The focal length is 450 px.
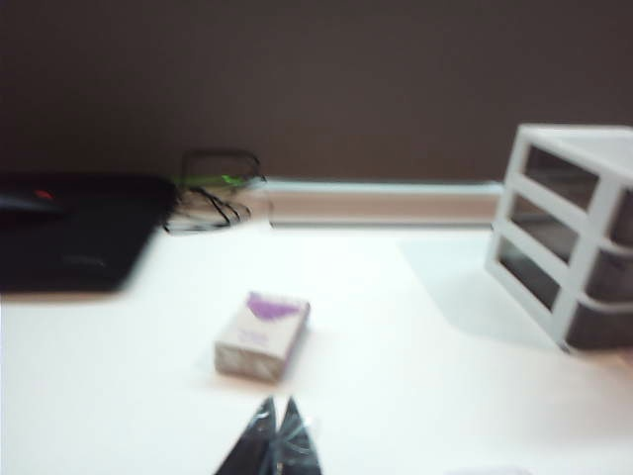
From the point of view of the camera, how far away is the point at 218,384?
0.331 m

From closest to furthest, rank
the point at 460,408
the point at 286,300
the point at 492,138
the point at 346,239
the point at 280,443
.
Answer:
the point at 280,443 < the point at 460,408 < the point at 286,300 < the point at 346,239 < the point at 492,138

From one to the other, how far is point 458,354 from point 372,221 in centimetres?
27.7

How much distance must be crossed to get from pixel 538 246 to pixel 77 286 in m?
0.436

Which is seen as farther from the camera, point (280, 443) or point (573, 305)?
point (573, 305)

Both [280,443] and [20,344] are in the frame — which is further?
[20,344]

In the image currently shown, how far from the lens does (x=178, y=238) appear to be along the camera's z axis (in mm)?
538

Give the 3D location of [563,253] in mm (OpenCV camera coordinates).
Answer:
(205, 13, 388)

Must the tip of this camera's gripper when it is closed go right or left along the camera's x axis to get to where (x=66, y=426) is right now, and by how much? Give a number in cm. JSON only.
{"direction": "left", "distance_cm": 15.7}

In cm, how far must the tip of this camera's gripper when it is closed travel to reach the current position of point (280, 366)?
24.0

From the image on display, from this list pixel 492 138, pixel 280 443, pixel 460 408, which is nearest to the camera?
pixel 280 443

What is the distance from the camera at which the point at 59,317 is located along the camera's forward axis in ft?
1.284

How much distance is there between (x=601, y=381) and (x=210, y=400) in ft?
0.989

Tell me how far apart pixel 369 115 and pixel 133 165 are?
35.8 cm

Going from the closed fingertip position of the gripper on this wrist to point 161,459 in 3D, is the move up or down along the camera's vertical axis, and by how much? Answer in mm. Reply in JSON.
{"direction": "down", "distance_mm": 95}

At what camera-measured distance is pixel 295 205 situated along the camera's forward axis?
653 millimetres

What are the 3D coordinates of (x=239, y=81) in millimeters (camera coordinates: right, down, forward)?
(-118, -217, 623)

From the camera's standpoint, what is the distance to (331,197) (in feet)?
2.266

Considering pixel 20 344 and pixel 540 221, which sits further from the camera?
pixel 540 221

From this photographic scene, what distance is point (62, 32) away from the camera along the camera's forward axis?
57.9 cm

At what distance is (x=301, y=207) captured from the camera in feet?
2.133

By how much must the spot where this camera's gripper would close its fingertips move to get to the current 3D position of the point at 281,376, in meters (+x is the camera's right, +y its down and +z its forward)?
(-0.023, 0.066, 0.243)

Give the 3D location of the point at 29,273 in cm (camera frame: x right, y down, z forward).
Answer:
(-27.9, 3.3, 42.6)

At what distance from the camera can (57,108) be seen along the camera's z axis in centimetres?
62.4

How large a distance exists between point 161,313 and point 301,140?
358 millimetres

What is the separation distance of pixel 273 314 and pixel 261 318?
0.42 inches

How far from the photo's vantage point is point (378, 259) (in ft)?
1.702
